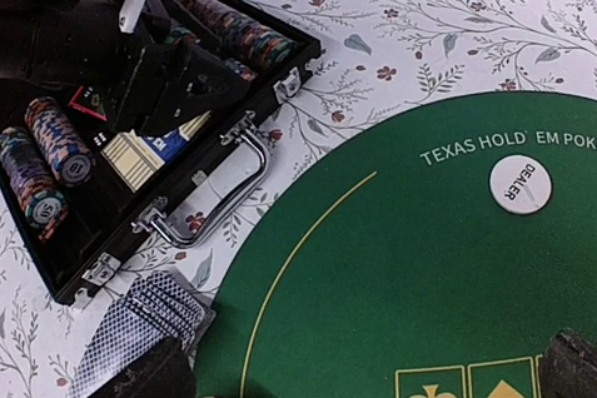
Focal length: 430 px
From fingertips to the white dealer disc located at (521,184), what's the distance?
approx 23.8 centimetres
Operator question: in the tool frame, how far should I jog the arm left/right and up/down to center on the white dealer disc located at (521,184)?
11.8 centimetres right, 6.6 centimetres down
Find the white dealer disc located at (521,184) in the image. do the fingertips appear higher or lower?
lower
